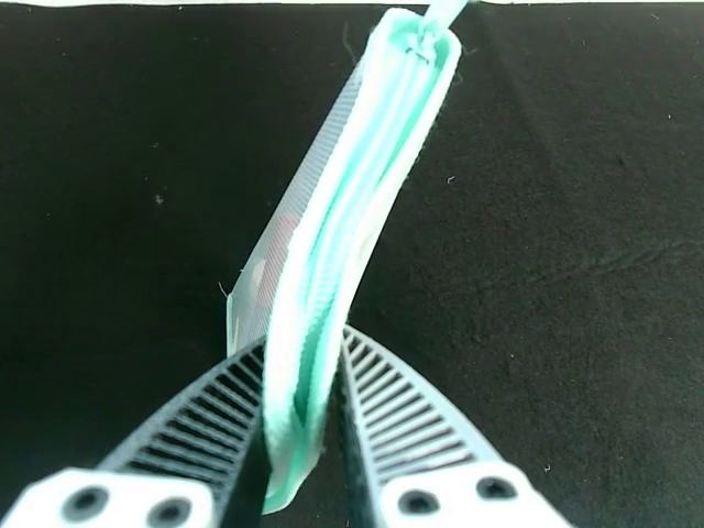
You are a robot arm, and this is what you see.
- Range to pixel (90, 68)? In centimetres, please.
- approx. 27.2 cm
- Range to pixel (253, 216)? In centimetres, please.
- approx. 26.7 cm
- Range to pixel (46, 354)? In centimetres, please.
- approx. 24.0 cm
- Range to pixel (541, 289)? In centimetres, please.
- approx. 28.1 cm
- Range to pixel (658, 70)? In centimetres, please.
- approx. 32.5 cm
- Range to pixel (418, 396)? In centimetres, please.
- approx. 10.1 cm
